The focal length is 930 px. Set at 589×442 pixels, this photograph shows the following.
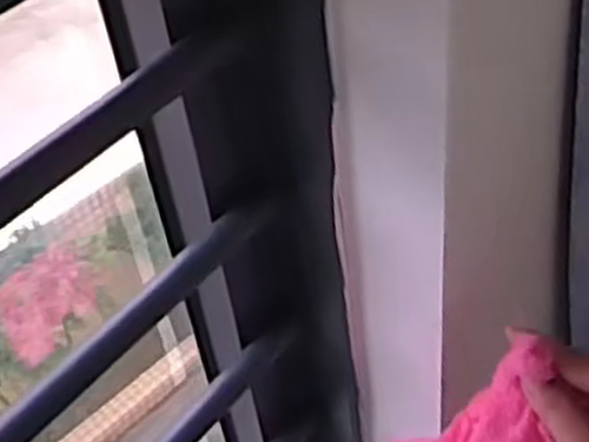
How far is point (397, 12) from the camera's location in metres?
0.486

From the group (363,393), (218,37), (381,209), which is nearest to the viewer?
(218,37)

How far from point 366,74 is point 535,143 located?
23.9 centimetres

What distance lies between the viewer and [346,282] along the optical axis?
66.1cm

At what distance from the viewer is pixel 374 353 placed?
70.9 cm

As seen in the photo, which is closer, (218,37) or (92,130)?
(92,130)

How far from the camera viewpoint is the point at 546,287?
2.627ft

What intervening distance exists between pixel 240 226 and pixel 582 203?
0.273 metres

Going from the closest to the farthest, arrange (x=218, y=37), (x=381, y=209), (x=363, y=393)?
(x=218, y=37) → (x=381, y=209) → (x=363, y=393)

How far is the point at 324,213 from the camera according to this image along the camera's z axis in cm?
61.3

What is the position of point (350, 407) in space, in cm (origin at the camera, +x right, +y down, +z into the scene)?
(4.7, 15.5, 76.7)

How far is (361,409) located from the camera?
0.765 meters

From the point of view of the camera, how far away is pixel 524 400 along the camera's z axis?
0.546 metres

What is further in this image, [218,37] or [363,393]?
[363,393]

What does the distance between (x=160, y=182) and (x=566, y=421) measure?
28.6 centimetres

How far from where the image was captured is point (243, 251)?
619 millimetres

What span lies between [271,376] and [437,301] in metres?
0.172

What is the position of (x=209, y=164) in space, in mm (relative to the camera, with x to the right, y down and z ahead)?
(-50, -33, 565)

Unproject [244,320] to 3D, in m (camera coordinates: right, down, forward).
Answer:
(-0.035, 0.070, 0.658)

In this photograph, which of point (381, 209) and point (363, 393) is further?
point (363, 393)

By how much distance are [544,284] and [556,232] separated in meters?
0.056

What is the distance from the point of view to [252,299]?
2.147ft

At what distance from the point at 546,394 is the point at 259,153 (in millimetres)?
226
